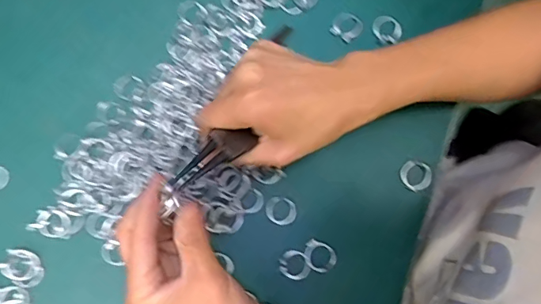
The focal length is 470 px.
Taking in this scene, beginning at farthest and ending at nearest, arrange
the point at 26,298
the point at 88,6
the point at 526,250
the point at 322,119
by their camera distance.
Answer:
the point at 88,6, the point at 26,298, the point at 322,119, the point at 526,250

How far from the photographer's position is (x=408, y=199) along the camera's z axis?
388 millimetres

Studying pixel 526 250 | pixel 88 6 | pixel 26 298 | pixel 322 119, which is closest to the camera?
pixel 526 250

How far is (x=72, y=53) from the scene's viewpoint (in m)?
0.398

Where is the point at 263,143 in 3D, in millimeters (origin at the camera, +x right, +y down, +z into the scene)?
(-4, -5, 307)

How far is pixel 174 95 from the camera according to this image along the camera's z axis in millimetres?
383

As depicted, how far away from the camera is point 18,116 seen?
1.269ft

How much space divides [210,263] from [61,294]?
0.541 ft

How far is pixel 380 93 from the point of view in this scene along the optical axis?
0.313 m

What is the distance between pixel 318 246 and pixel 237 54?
173 millimetres

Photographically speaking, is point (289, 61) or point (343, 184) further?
point (343, 184)

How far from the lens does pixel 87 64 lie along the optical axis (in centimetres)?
39.7

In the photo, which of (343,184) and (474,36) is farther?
(343,184)

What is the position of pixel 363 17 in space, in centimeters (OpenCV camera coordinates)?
(8.1, -11.7, 40.6)

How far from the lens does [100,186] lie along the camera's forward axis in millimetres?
373

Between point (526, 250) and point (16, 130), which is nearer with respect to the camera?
point (526, 250)

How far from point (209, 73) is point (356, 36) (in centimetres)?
12.9

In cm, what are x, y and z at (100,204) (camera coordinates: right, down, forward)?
(-13.5, 4.2, 37.1)

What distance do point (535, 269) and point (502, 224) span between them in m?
0.036

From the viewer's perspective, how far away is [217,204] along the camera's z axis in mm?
372

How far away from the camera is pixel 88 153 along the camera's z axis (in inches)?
14.89

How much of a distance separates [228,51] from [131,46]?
0.271 feet
